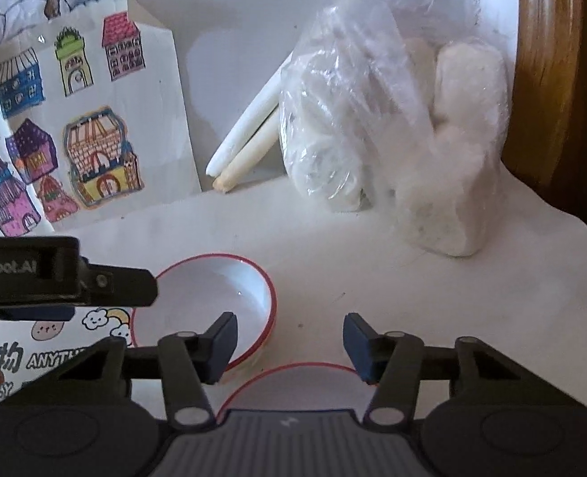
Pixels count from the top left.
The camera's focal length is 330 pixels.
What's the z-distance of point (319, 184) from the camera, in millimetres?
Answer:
273 mm
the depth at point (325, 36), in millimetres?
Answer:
203 mm
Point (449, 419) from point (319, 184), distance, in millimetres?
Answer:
236 mm
